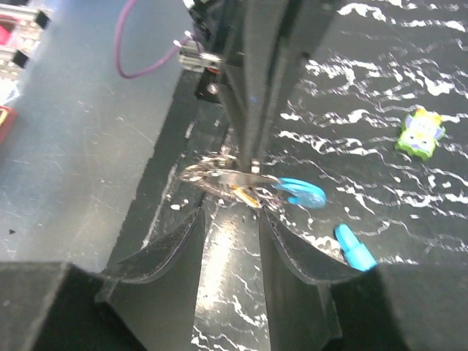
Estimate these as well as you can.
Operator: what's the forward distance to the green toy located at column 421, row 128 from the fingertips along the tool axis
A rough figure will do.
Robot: 10 inches
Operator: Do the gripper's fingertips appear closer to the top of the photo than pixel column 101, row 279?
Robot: yes
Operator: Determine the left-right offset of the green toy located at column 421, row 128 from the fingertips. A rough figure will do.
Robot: right by 11 inches
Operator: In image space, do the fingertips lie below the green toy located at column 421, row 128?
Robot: yes
